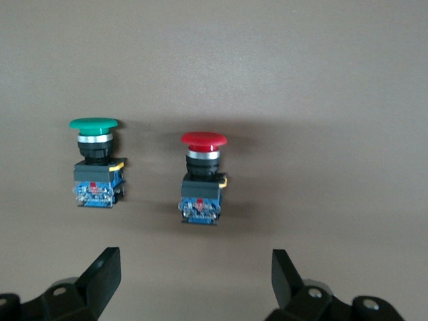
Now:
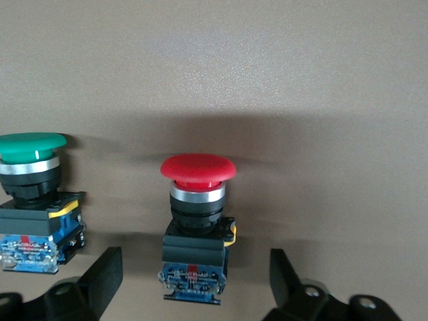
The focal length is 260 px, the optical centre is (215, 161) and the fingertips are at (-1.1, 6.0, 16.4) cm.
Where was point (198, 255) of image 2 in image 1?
[203, 192]
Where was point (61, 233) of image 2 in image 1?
[114, 183]
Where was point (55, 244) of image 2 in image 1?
[112, 188]
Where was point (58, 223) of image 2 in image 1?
[113, 175]
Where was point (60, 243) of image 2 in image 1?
[114, 188]
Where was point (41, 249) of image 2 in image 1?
[103, 191]
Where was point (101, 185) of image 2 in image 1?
[137, 153]
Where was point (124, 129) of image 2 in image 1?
[155, 116]
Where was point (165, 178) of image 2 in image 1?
[183, 146]
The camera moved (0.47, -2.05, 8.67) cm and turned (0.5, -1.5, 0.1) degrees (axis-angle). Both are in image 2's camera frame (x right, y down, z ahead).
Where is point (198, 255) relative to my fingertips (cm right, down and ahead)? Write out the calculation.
Same point in image 1: (203, 192)
Lens distortion: small
Without the rotation = (203, 192) rotated by (-0.5, 1.5, -0.1) degrees = (210, 194)
Disparity in y = 194 - 255 = -61 px
Pixels from centre = 194 - 161 = 33 px
Depth = (focal length * move down - pixels from centre * move ahead) / disparity = (260 * (-2.05) - 33 * 8.67) / (-61) = (-533 - 286.11) / (-61) = -819.11 / (-61) = 13.4 cm
Right of the camera = (x - centre x) * depth / focal length = (198 - 215) * 13.4 / 260 = -0.9 cm
Down from the camera = (y - centre y) * depth / focal length = (255 - 161) * 13.4 / 260 = 4.8 cm
From the fingertips = (right, down, depth) - fingertips = (-0.9, 4.8, 13.4) - (-1.1, 6.0, 16.4) = (0.2, -1.2, -3.0) cm
Between the fingers? maybe
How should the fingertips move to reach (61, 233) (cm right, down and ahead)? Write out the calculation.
Same point in image 1: (114, 183)
Lens distortion: small
Without the rotation = (114, 183) rotated by (-0.5, 1.5, -0.1) degrees = (122, 185)
Disparity in x = 122 - 61 = 61 px
Pixels from centre = 122 - 215 = -93 px
Depth = (focal length * move right - pixels from centre * move ahead) / disparity = (260 * 0.47 - (-93) * 8.67) / 61 = (122.2 - (-806.31)) / 61 = 928.51 / 61 = 15.2 cm
Right of the camera = (x - centre x) * depth / focal length = (61 - 215) * 15.2 / 260 = -9.0 cm
Down from the camera = (y - centre y) * depth / focal length = (233 - 161) * 15.2 / 260 = 4.2 cm
From the fingertips = (right, down, depth) - fingertips = (-9.0, 4.2, 15.2) - (-1.1, 6.0, 16.4) = (-7.9, -1.8, -1.2) cm
Between the fingers? no
